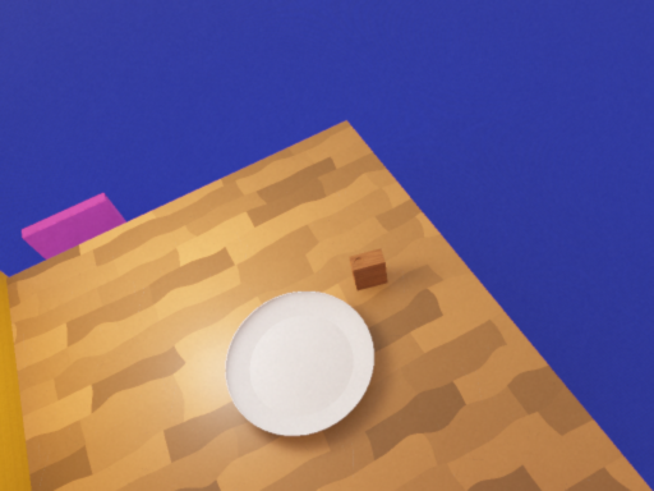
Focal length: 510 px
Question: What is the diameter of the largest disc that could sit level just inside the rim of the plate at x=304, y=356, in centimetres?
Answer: 27.6

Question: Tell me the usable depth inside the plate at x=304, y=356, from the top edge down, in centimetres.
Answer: 2.6

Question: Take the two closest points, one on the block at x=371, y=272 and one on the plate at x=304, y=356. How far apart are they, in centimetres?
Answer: 4.5

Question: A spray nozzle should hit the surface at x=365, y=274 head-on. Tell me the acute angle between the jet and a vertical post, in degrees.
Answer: 89

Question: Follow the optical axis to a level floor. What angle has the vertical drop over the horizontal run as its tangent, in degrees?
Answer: 54

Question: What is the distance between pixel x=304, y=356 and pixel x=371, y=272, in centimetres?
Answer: 20.3

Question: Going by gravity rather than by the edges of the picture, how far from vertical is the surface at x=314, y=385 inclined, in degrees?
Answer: 90

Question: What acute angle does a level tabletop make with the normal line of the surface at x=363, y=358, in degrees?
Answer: 62

